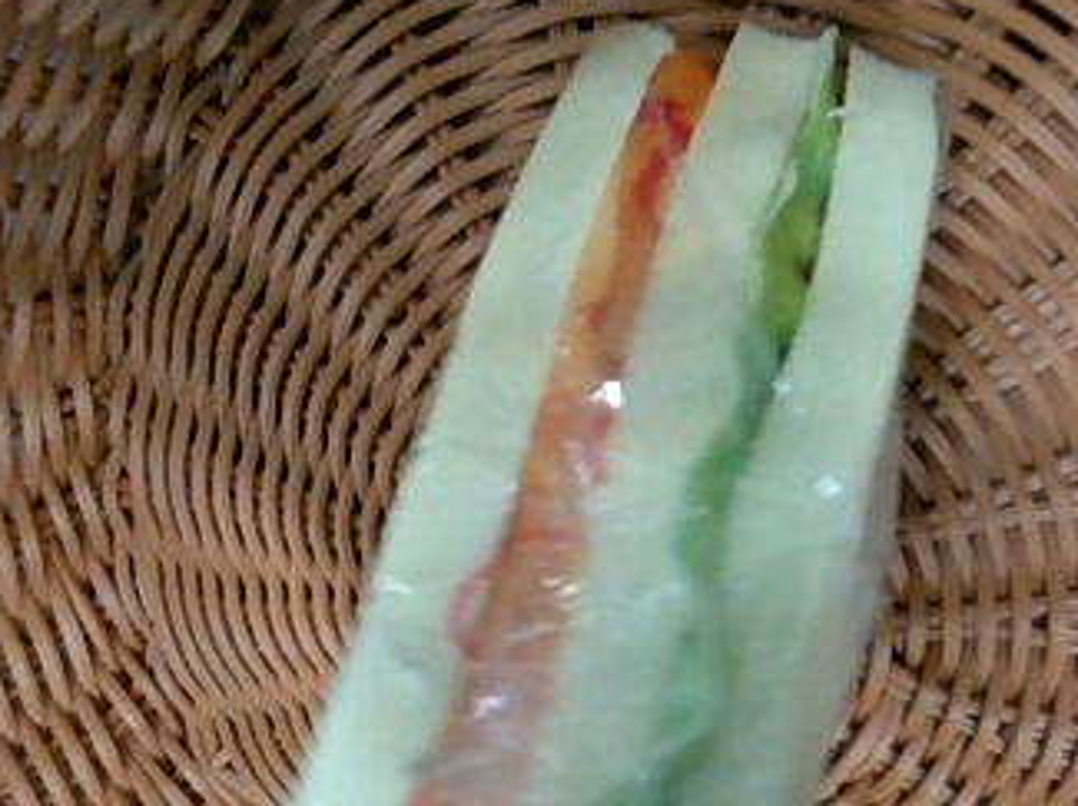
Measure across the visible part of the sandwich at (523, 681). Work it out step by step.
True size ≈ 5.2 cm
Edge pixels: (357, 628), (818, 775)
Size in pixels = √((818 − 357)² + (775 − 628)²) = 484 px
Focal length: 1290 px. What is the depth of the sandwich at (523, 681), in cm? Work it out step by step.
Depth = focal length × true size ÷ size in pixels = 1290 × 5.2 ÷ 484 = 13.9 cm
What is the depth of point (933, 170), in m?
0.16
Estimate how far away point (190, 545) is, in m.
0.24
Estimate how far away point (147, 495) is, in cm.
23.8
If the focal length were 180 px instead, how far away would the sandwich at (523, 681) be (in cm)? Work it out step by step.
Depth = focal length × true size ÷ size in pixels = 180 × 5.2 ÷ 484 = 1.9 cm
